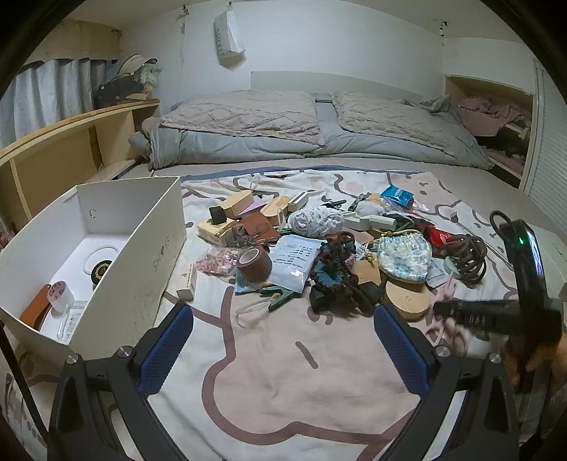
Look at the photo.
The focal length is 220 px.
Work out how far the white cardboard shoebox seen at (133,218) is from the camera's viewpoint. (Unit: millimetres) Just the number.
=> 336
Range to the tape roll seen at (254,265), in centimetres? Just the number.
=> 25.5
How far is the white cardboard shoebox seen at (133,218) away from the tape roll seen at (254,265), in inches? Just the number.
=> 10.6
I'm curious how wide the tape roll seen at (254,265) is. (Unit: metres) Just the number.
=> 0.039
